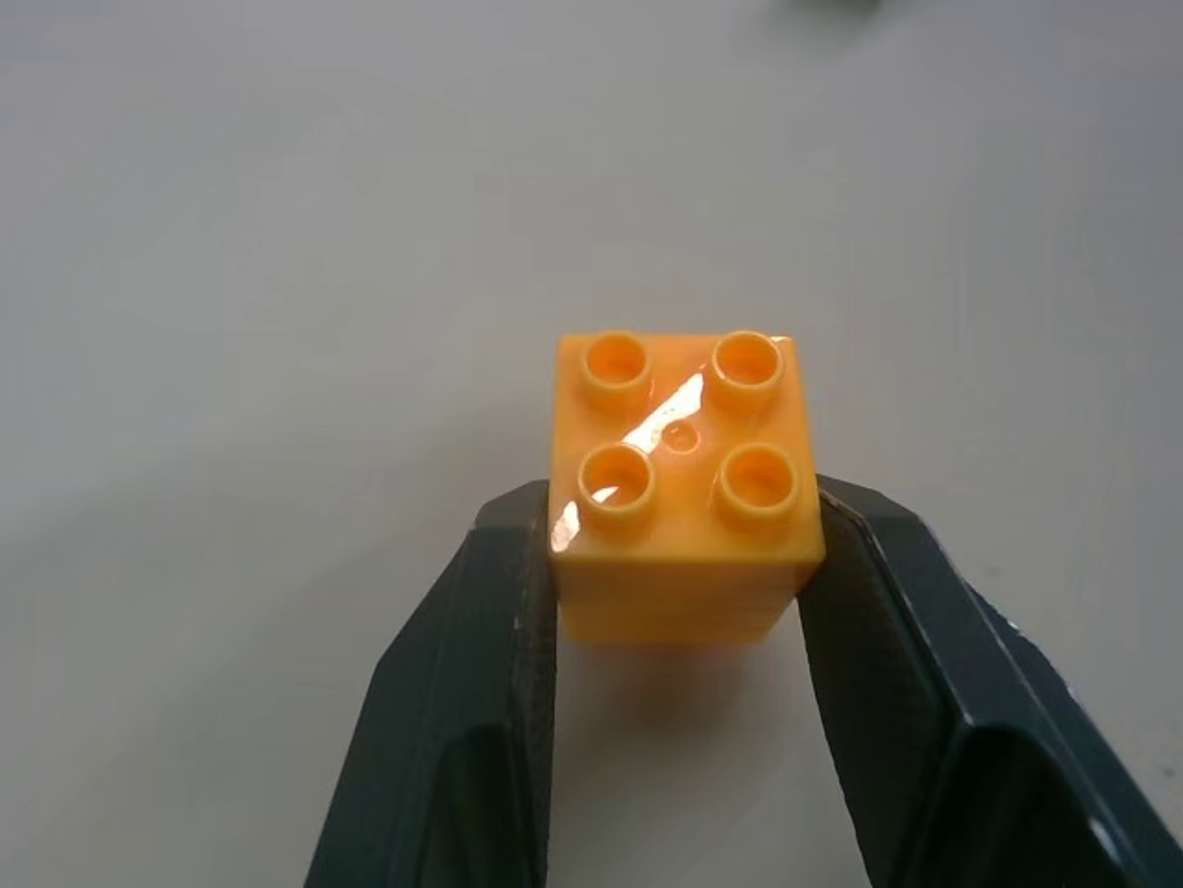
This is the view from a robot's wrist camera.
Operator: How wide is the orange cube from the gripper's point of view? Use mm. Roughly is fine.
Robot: Approximately 31 mm.
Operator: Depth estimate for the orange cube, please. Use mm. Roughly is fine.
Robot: Approximately 80 mm.
